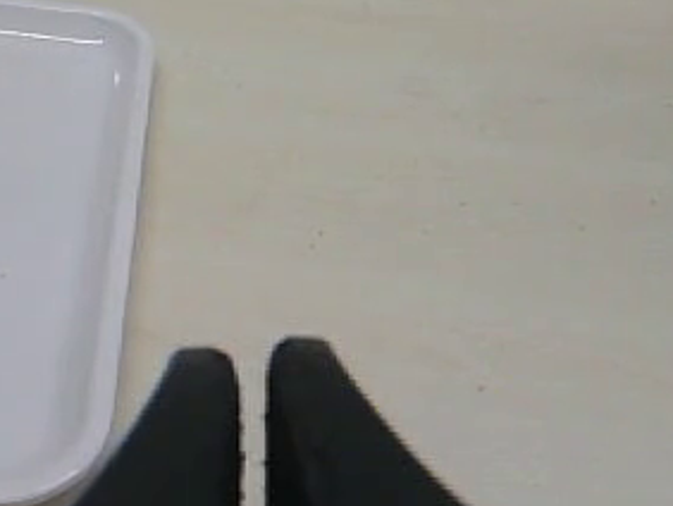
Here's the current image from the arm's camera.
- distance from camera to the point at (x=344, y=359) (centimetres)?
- It's about 37.6 centimetres away.
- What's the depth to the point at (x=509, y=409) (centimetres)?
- 37.5 centimetres, roughly.
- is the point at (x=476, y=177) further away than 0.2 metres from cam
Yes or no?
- yes
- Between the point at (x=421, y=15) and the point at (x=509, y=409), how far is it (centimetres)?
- That's roughly 24.6 centimetres.
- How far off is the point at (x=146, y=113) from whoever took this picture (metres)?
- It's 0.442 metres away.
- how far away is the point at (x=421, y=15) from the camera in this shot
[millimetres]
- It's roughly 561 millimetres from the lens.
